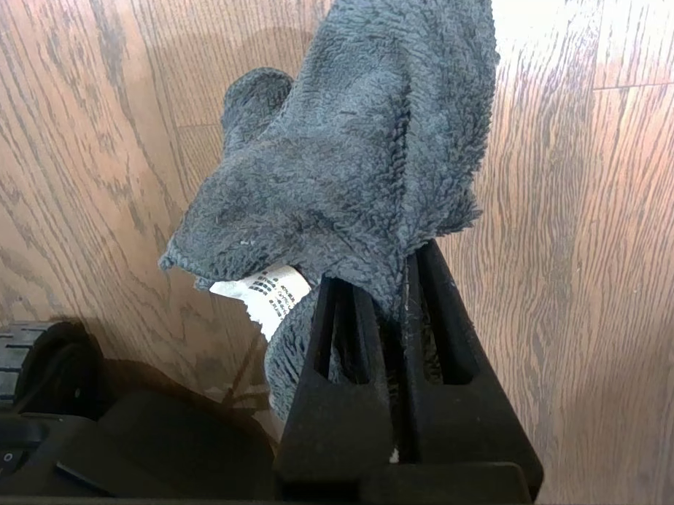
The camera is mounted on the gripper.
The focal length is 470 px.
### What is the depth value of the point at [60, 14]? Round it. Write numbers in words.
Fifteen inches

### What is the depth value of the point at [26, 189]? Round it. Write numbers in words.
Eighteen inches

### What is the depth value of the point at [32, 162]? Round it. Write numbers in words.
Seventeen inches

### What is the depth value of the point at [507, 206]? Round it. Write numbers in words.
Seventeen inches

